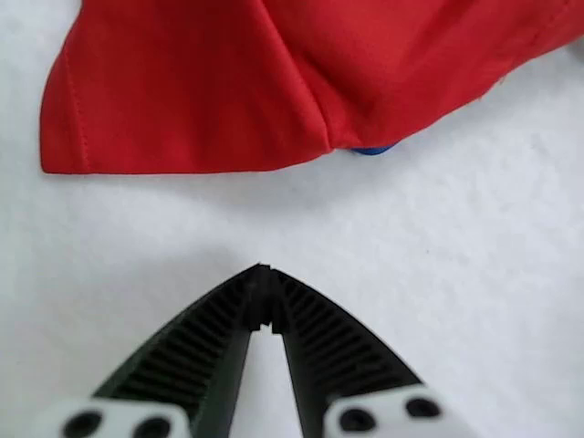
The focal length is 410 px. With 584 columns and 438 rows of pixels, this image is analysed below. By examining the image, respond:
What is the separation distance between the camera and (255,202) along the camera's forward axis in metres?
0.157

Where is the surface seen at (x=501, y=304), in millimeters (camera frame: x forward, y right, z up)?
(150, 76, -31)

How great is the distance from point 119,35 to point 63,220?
0.246 ft

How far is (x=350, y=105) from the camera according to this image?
15.6 centimetres

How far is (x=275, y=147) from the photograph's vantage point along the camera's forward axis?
15.6cm

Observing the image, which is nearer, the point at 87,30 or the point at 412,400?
the point at 412,400

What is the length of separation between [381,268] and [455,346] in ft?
0.123

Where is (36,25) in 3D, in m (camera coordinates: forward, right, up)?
(0.165, -0.103, 0.078)

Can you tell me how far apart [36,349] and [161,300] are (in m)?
0.046

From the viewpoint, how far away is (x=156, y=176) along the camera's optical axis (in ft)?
0.520

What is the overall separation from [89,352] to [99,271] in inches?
1.14

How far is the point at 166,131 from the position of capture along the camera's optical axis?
0.524ft

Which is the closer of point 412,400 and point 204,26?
point 412,400

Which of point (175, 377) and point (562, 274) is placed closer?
point (175, 377)

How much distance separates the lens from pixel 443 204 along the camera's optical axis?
0.511 ft

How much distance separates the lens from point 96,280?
0.502ft

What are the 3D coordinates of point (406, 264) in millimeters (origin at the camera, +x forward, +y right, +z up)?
(153, 43, -17)

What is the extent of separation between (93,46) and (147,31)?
2.2cm

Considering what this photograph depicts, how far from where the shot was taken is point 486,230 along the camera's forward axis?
154mm

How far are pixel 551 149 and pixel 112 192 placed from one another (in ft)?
0.553

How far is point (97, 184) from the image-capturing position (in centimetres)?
15.8
